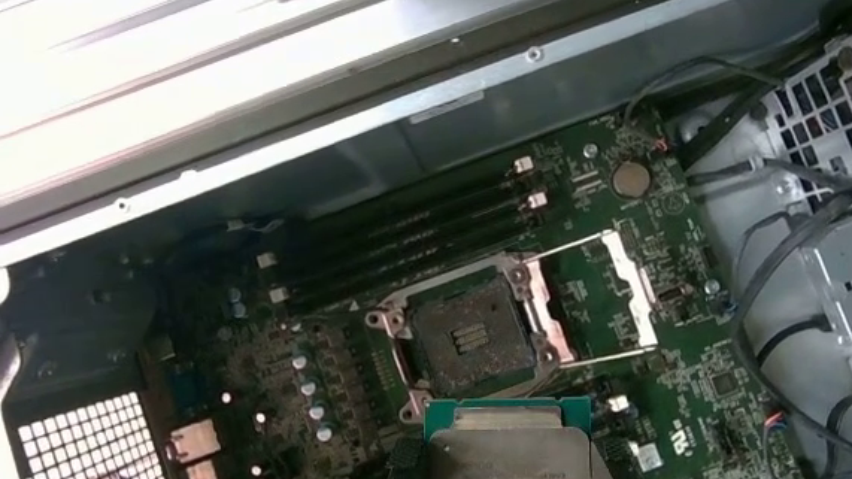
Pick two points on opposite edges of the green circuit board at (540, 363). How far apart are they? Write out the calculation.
True span ≈ 28.3 cm
Edge pixels: (239, 464), (730, 301)
Span in pixels = √((730 − 239)² + (464 − 301)²) = 517 px
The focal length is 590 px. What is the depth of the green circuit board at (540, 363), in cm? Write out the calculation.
Depth = focal length × true span / span in pixels = 590 × 28.3 / 517 = 32.3 cm
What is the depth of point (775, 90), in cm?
32.9
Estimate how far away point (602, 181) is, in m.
0.332
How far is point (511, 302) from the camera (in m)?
0.324
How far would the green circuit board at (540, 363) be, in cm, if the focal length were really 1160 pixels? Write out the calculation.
Depth = focal length × true span / span in pixels = 1160 × 28.3 / 517 = 63.5 cm
